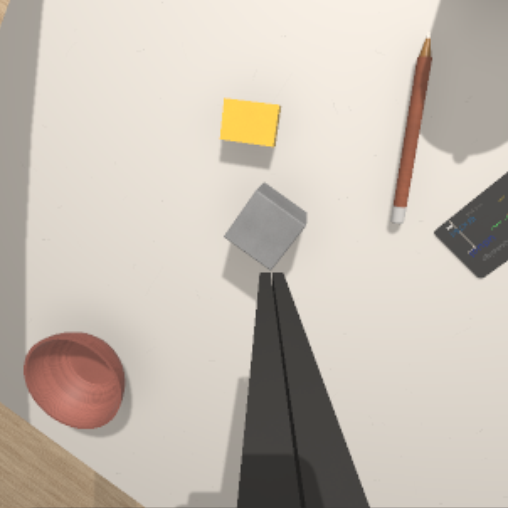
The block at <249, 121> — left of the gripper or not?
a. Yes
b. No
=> a
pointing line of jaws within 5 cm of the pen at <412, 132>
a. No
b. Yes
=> a
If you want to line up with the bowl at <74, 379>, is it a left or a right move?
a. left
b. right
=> a
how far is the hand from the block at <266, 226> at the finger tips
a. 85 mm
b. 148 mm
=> a
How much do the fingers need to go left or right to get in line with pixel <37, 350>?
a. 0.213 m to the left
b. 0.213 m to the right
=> a
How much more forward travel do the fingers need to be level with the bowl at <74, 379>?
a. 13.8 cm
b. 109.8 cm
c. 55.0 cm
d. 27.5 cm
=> a
